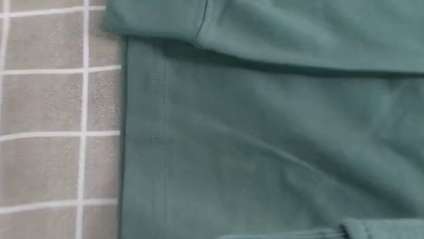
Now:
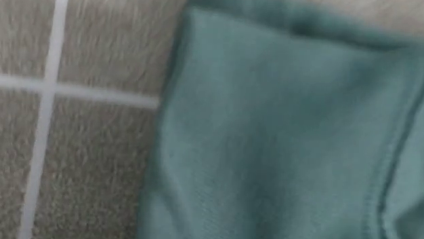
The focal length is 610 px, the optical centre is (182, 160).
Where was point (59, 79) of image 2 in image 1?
out of view
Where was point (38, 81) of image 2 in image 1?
out of view
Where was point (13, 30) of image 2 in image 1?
out of view
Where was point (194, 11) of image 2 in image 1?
out of view
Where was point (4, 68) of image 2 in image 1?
out of view
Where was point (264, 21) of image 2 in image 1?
out of view
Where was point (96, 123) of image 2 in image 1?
out of view
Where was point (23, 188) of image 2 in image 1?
out of view
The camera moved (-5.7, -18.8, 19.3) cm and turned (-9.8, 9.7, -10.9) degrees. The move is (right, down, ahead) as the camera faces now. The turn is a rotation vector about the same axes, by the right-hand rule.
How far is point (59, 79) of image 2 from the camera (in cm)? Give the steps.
In image 1: out of view, so can't triangulate
Depth by eye ≈ 14.7 cm
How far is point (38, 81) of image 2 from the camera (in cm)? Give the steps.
In image 1: out of view, so can't triangulate
Depth by eye ≈ 14.7 cm
